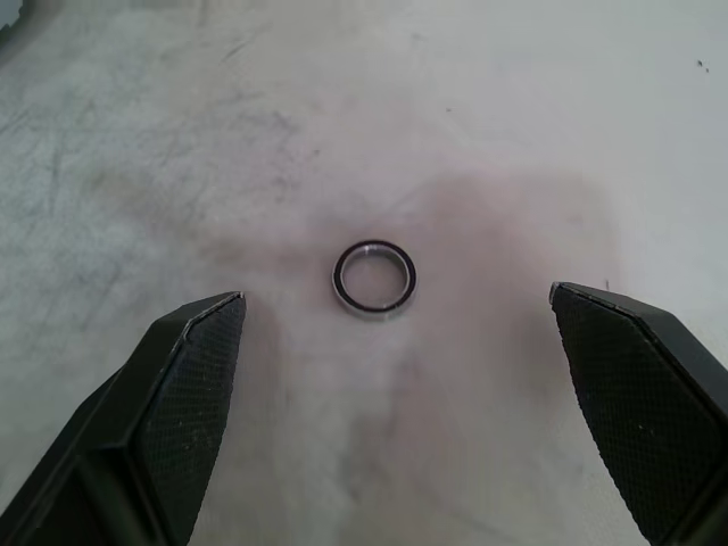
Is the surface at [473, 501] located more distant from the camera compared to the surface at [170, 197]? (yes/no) No.
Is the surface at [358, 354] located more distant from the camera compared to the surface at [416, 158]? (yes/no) No.
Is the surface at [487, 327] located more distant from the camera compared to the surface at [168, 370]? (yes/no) Yes.
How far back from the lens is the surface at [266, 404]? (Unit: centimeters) 9.5 centimeters.
